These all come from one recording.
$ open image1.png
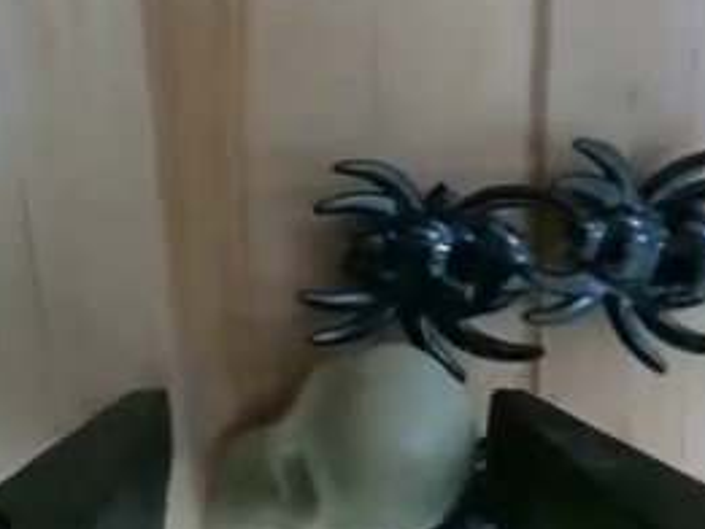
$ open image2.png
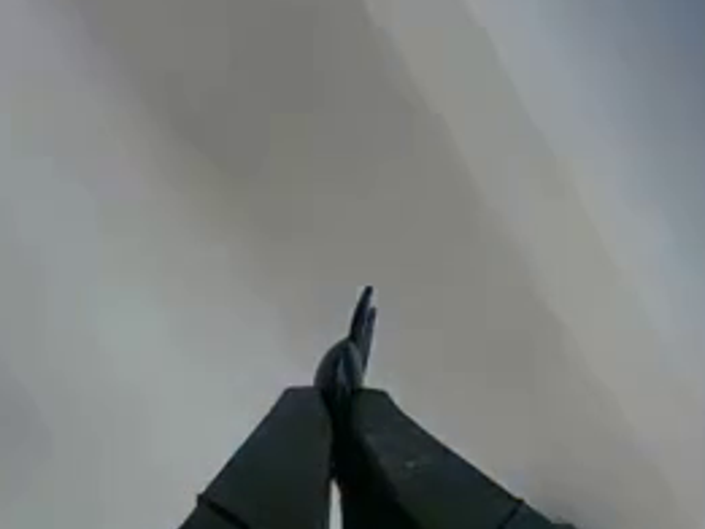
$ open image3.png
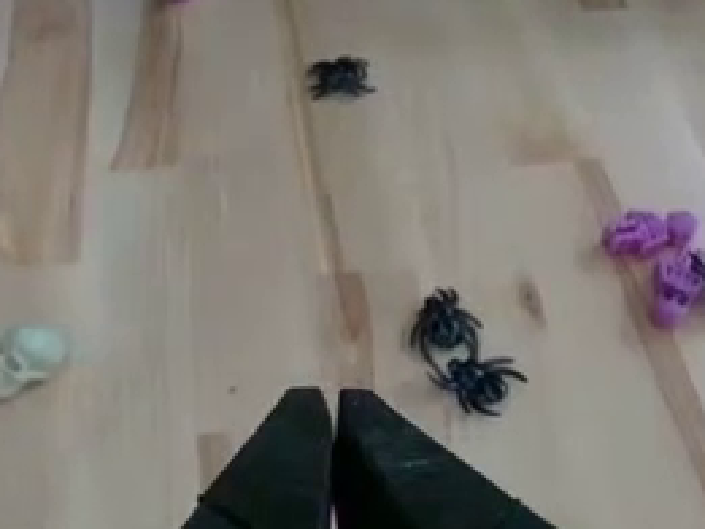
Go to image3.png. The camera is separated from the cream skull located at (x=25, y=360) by 29.9 centimeters.
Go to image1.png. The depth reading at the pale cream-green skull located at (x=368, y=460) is 9.6 centimeters.
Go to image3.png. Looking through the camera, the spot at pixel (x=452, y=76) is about 41.2 centimeters away.
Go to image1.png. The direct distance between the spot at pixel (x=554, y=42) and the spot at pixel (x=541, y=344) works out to 3.6 centimeters.
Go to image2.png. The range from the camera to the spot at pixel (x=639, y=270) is 17.2 centimeters.
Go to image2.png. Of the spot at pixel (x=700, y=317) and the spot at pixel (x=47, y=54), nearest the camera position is the spot at pixel (x=47, y=54).
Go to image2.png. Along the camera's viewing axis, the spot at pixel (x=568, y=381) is 17.6 centimeters out.
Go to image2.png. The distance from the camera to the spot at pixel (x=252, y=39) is 14.6 centimeters.
